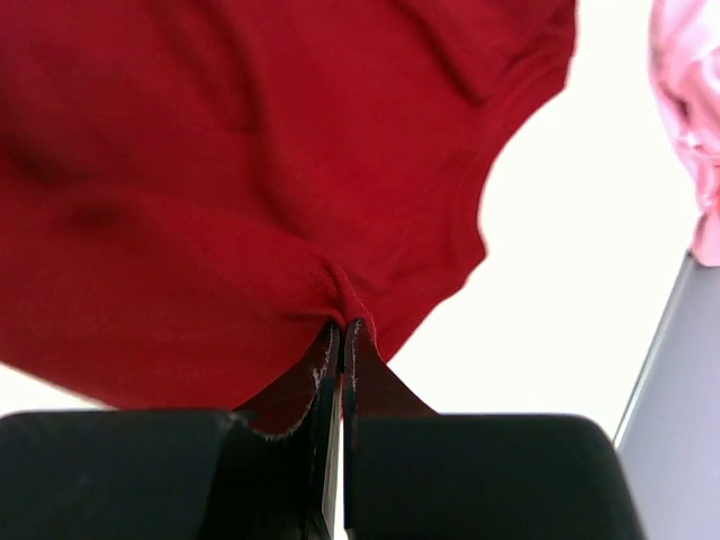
Distance of the spot at x=521, y=163 relative to the spot at x=488, y=275?
A: 3.1 inches
B: 1.6 inches
C: 0.8 inches
A: 3.1 inches
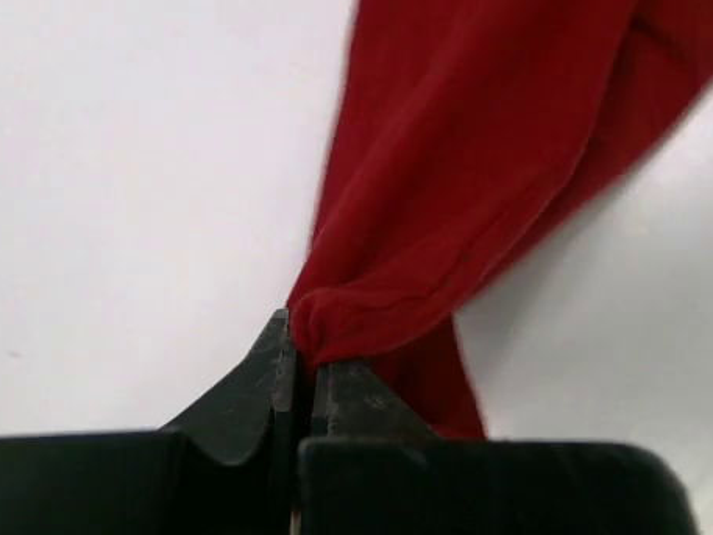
Distance of the spot at x=638, y=361 relative to the spot at x=308, y=5?
A: 2.6 inches
B: 4.6 inches
C: 8.3 inches
C: 8.3 inches
